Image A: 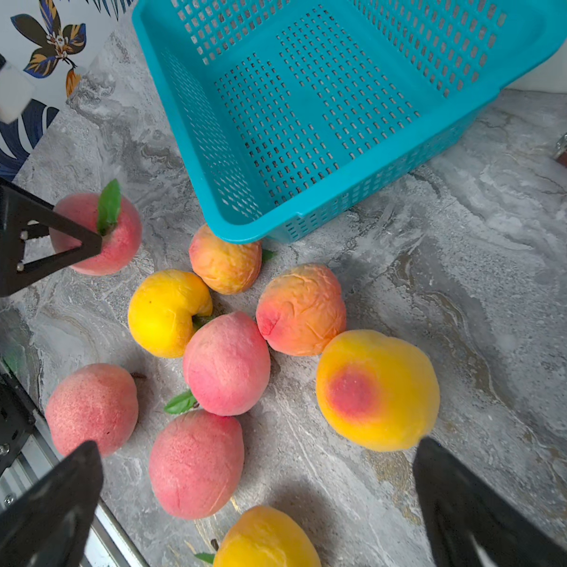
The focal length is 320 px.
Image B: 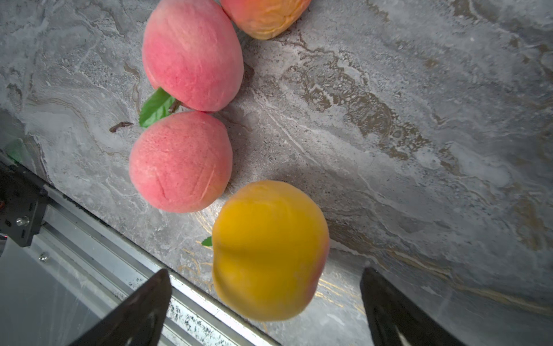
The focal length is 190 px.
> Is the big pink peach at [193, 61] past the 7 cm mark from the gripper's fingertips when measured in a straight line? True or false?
True
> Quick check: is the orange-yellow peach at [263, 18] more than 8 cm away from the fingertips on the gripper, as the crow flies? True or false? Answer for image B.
True
